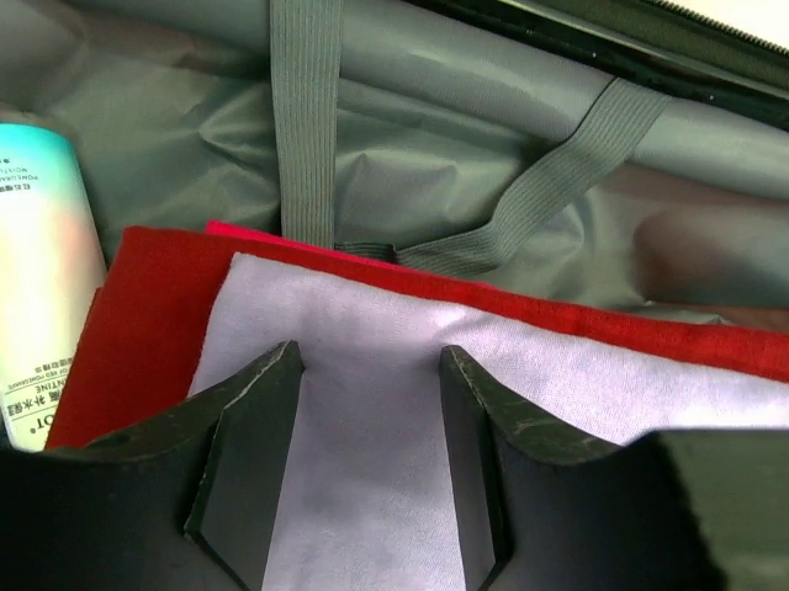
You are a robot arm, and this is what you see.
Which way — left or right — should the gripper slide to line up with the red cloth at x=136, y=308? Left.
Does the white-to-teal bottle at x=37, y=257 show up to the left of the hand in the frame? Yes.
